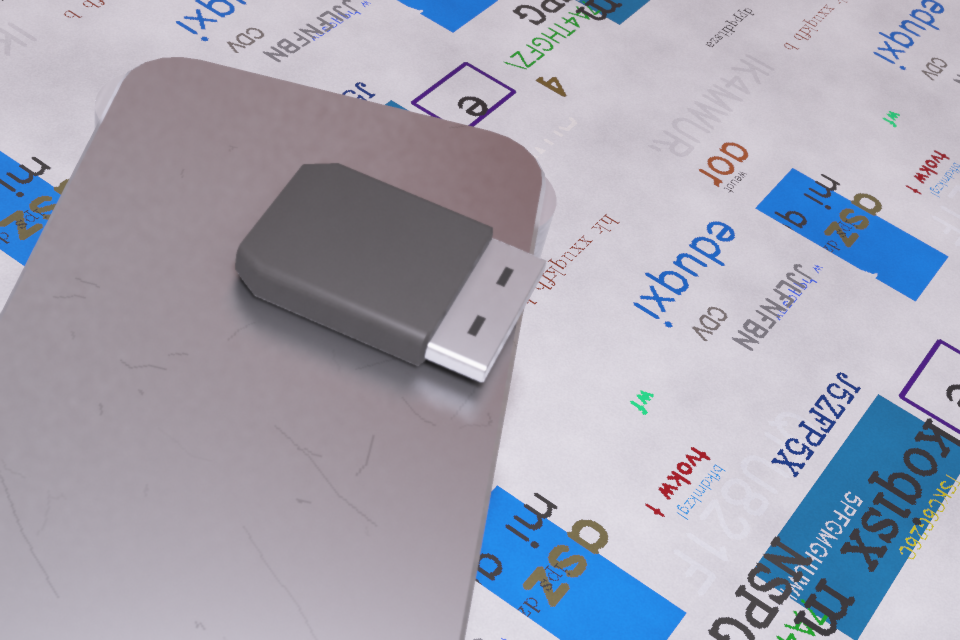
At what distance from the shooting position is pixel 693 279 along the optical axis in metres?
0.574

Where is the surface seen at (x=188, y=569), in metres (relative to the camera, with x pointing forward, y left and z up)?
(0.256, 0.047, -0.040)

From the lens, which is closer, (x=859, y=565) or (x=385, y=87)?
(x=859, y=565)

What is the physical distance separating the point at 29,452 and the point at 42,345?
2.4cm

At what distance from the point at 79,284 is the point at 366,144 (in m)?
0.072

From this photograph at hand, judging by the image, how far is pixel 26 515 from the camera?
0.844 ft

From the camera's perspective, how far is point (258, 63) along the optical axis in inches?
24.07

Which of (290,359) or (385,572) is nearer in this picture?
(385,572)

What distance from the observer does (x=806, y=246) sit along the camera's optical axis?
1.965 ft

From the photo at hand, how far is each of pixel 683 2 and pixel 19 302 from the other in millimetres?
464

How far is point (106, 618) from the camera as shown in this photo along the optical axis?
9.74 inches

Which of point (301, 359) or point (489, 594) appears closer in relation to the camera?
point (301, 359)

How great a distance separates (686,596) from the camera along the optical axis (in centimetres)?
47.7

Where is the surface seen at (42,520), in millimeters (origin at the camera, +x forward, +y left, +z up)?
(257, 71, -33)

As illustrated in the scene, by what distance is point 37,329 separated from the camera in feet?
0.933

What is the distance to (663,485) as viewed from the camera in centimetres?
50.5

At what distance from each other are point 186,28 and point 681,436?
0.255m
